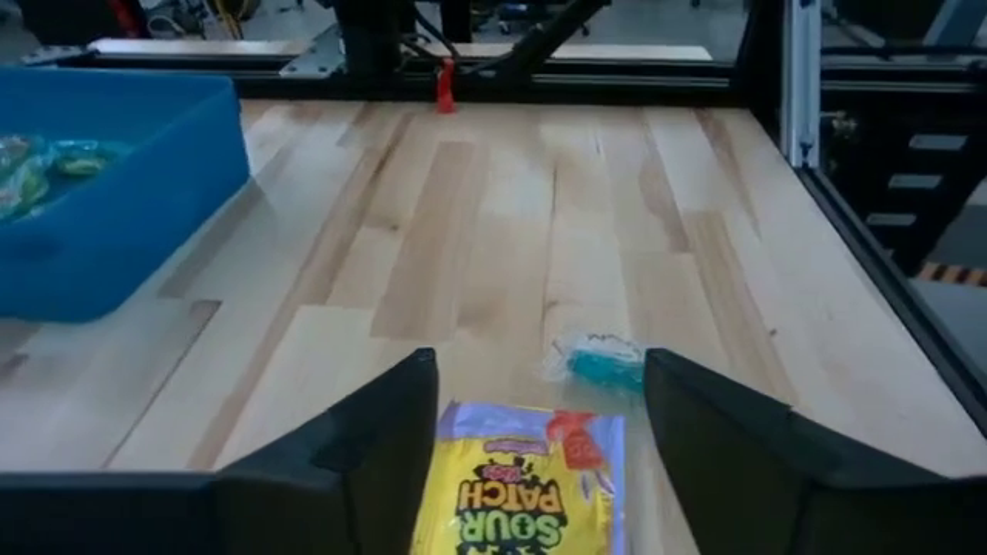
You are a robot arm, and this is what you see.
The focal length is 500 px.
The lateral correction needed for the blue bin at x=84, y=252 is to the left.
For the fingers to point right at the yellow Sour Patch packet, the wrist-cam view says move down.
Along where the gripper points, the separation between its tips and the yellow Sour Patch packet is two inches.
